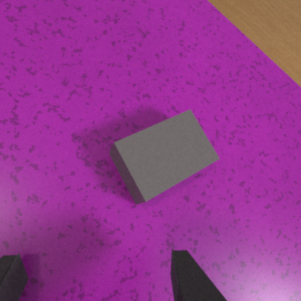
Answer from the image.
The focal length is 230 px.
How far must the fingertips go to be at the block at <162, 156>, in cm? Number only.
6.6
